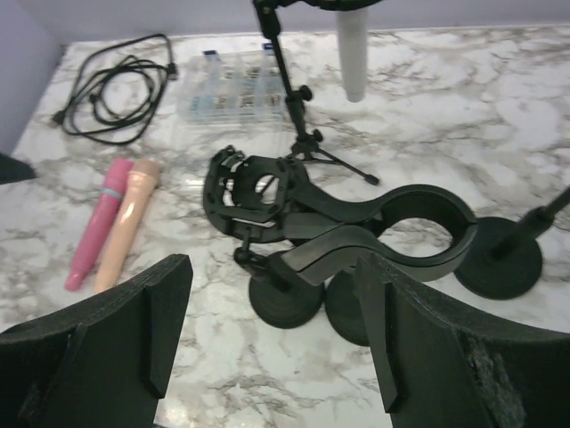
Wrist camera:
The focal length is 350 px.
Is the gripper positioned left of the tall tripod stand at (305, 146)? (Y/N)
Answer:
Y
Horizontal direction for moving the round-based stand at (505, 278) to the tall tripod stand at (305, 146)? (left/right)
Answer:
left
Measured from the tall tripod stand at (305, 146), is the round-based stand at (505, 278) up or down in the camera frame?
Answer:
down
